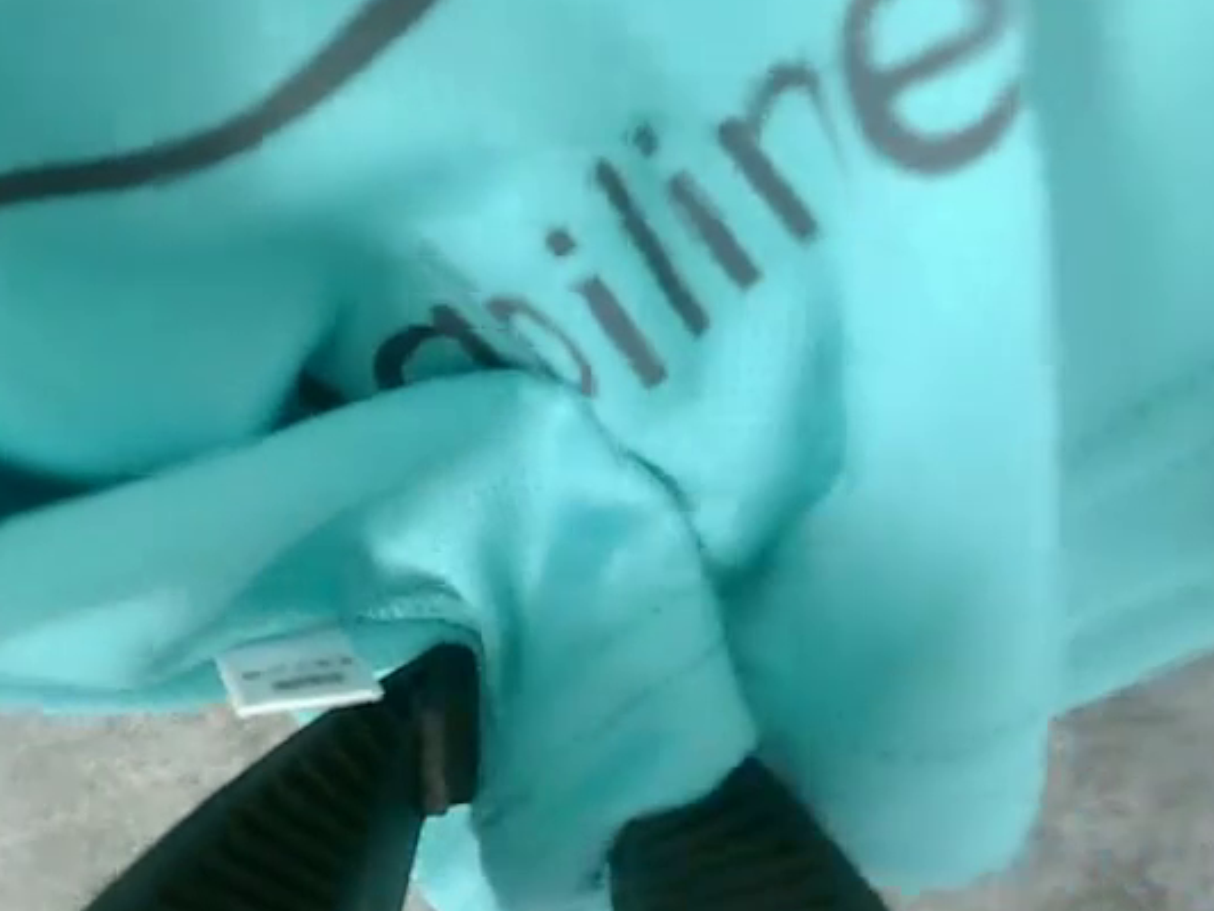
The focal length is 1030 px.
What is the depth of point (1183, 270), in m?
0.093
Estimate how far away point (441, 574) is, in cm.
10.6
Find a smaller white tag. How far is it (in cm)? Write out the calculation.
Position in the image: (300, 676)
Edge pixels: (224, 686), (366, 663)
Size in pixels = √((366 - 224)² + (686 - 663)²) = 144 px
Physical size ≈ 1.5 cm
Depth = focal length × physical size / size in pixels = 1030 × 1.5 / 144 = 10.7 cm
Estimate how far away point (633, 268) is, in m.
0.092
